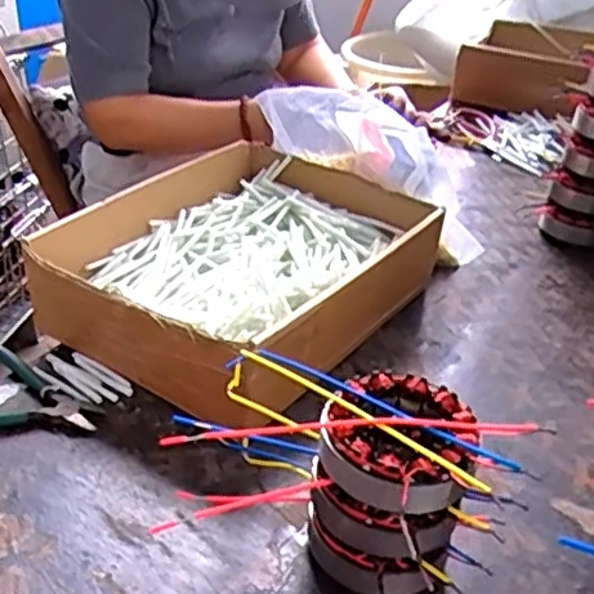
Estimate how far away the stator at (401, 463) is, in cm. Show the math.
Edges: (319, 419), (476, 419)
Actual span ~ 8.9 cm
Span in the image = 476 - 319 = 157 px
Focal length ~ 760 px
Distance = focal length * actual span / span in the image = 760 * 8.9 / 157 = 43.1 cm
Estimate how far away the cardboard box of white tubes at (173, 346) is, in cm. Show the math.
Edges: (21, 249), (439, 249)
Actual span ~ 38.9 cm
Span in the image = 439 - 21 = 418 px
Distance = focal length * actual span / span in the image = 760 * 38.9 / 418 = 70.7 cm
